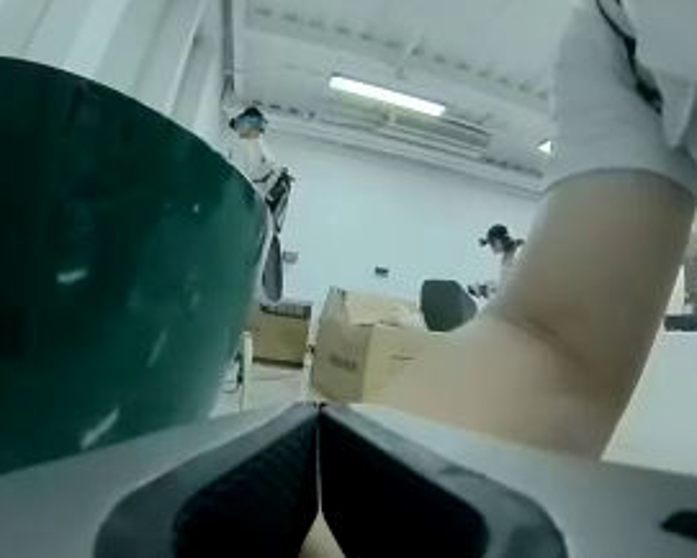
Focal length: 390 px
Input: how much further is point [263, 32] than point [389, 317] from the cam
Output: Point [263, 32] sits 0.48 m further back.
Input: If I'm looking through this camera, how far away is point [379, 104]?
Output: I'd estimate 3.94 m.
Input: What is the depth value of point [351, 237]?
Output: Close to 4.40 m.
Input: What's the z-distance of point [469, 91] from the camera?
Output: 3.36 m.
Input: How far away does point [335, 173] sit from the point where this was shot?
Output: I'd estimate 4.37 m.
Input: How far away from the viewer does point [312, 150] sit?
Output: 4.31 m from the camera.
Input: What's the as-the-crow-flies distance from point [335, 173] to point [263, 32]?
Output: Best guess: 1.87 m.
